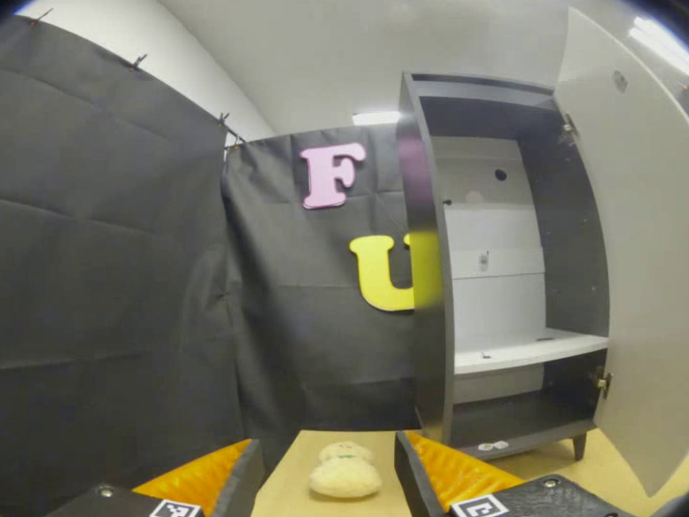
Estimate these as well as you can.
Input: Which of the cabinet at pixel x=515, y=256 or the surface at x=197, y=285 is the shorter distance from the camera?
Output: the cabinet at pixel x=515, y=256
